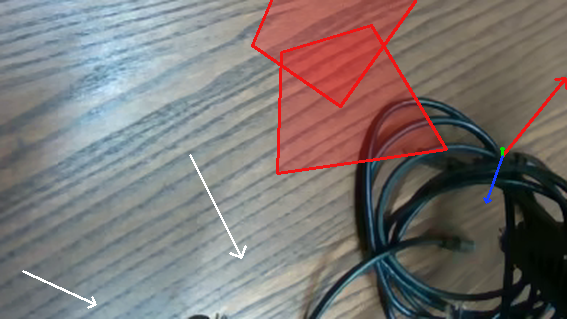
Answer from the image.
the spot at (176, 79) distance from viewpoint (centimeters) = 21
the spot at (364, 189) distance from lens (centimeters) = 26
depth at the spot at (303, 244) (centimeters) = 25
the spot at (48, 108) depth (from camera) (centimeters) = 19
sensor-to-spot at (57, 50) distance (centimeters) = 19
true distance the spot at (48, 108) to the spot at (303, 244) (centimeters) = 13
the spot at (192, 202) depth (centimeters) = 22
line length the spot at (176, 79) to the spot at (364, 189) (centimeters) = 11
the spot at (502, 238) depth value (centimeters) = 32
